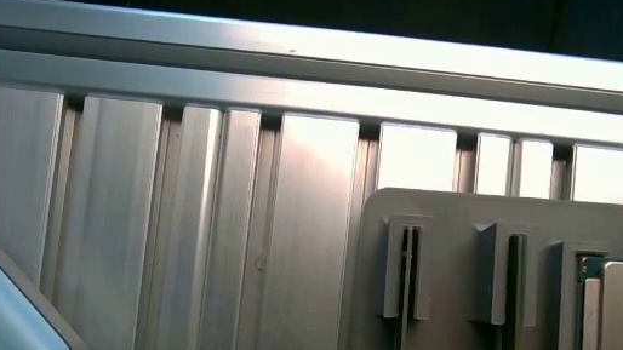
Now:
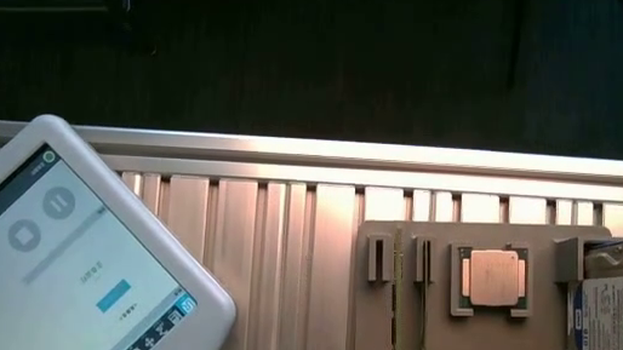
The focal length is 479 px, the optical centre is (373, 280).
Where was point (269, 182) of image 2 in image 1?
[187, 105]
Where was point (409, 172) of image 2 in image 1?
[471, 98]
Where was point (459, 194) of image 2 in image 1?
[570, 145]
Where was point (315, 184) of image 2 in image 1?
[280, 113]
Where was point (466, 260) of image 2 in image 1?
[592, 282]
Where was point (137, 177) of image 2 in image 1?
out of view
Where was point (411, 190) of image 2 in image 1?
[473, 134]
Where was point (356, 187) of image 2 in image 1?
[363, 121]
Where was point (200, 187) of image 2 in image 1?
[47, 109]
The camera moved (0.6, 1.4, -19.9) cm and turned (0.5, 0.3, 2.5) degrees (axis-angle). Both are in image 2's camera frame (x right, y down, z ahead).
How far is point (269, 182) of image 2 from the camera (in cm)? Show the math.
Match in image 1: (187, 105)
Lens distortion: small
With the camera's turn undone = (187, 105) rotated by (-0.5, -0.3, -2.5) degrees = (177, 118)
Shift in x = 177 − 269 = -92 px
Pixels from centre = 177 − 373 = -196 px
Depth = (focal length × move right − pixels from centre × move ahead) ÷ shift = (479 × 0.6 − (-196) × (-19.9)) ÷ (-92) = (287.4 − 3900.4) ÷ (-92) = -3613 ÷ (-92) = 39.3 cm
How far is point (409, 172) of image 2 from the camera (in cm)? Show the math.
Match in image 1: (471, 98)
Lens distortion: small
With the camera's turn undone = (471, 98) rotated by (-0.5, -0.3, -2.5) degrees = (460, 99)
Shift in y = 99 − 172 = -73 px
Pixels from centre = 99 − 280 = -181 px
Depth = (focal length × move down − pixels from centre × move ahead) ÷ shift = (479 × 1.4 − (-181) × (-19.9)) ÷ (-73) = (670.6 − 3601.9) ÷ (-73) = -2931.3 ÷ (-73) = 40.2 cm
